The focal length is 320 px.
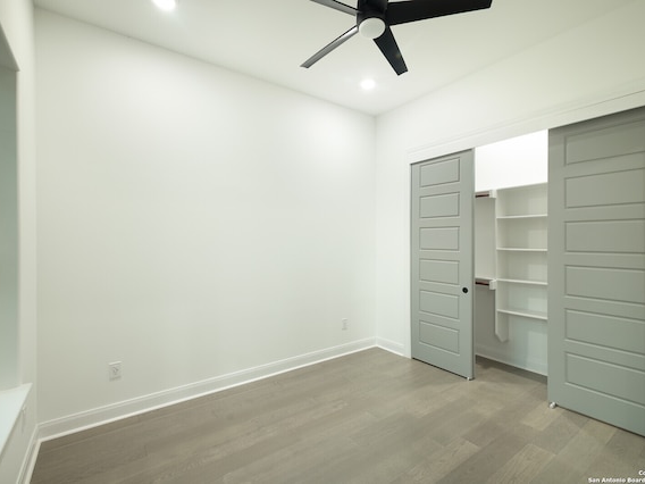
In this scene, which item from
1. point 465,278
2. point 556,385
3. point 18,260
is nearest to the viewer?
point 18,260

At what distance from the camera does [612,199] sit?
7.79ft

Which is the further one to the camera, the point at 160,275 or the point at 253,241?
the point at 253,241

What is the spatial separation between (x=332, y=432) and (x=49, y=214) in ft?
8.68

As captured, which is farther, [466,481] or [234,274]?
[234,274]

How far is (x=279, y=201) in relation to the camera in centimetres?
345

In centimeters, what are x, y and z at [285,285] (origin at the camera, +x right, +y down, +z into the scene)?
(-41, 48, 350)

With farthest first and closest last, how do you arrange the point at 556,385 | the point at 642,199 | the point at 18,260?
the point at 556,385 > the point at 642,199 > the point at 18,260

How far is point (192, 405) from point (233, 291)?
3.41 ft

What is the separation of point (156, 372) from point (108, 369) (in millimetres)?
355

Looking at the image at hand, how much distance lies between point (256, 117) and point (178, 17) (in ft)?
3.45

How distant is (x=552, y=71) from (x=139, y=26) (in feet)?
11.2

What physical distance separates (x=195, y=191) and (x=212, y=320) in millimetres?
1231

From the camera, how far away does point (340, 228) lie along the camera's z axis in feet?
13.0

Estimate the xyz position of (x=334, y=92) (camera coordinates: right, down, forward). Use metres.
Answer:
(0.14, -1.73, 3.65)

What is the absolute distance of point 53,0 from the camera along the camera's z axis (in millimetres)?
2244

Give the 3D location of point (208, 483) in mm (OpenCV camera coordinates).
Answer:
(-681, 1441, 1888)

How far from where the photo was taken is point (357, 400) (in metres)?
2.84

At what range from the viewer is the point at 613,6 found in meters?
2.30

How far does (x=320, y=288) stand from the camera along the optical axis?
380cm

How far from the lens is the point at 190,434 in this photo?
2.36 m

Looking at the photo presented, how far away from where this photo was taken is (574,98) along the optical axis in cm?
254

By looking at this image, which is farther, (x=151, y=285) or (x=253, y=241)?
(x=253, y=241)
